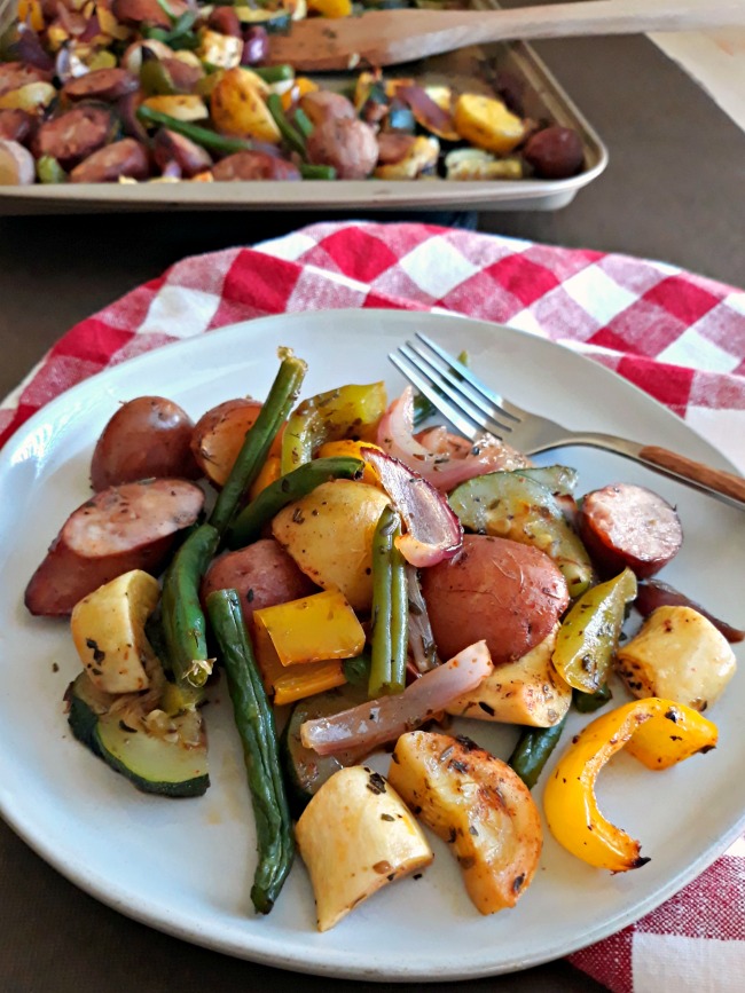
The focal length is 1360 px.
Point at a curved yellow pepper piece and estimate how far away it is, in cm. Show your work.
Location: (591, 754)
Endpoints: (562, 843), (674, 703)
Size in pixels = sqrt((674 - 562)**2 + (843 - 703)**2) = 179 px
Actual size ~ 5.5 cm
Distance from the camera = focal length * actual size / size in pixels = 1360 * 5.5 / 179 = 41.8 cm
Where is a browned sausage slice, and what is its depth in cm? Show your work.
Location: (112, 541)
Endpoints: (25, 600), (195, 486)
Size in pixels = sqrt((195 - 25)**2 + (600 - 486)**2) = 205 px
Actual size ~ 6.9 cm
Distance from the camera = focal length * actual size / size in pixels = 1360 * 6.9 / 205 = 45.8 cm
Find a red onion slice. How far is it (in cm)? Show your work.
Location: (399, 706)
Endpoints: (307, 747), (491, 662)
Size in pixels = sqrt((491 - 307)**2 + (747 - 662)**2) = 203 px
Actual size ~ 6.3 cm
Distance from the camera = focal length * actual size / size in pixels = 1360 * 6.3 / 203 = 42.2 cm
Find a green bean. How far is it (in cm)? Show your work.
Location: (256, 748)
Endpoints: (228, 590), (267, 913)
Size in pixels = sqrt((267 - 228)**2 + (913 - 590)**2) = 325 px
Actual size ~ 10.0 cm
Distance from the camera = focal length * actual size / size in pixels = 1360 * 10.0 / 325 = 41.8 cm
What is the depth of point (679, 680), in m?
0.441
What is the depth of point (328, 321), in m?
0.577
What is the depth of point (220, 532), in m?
0.484
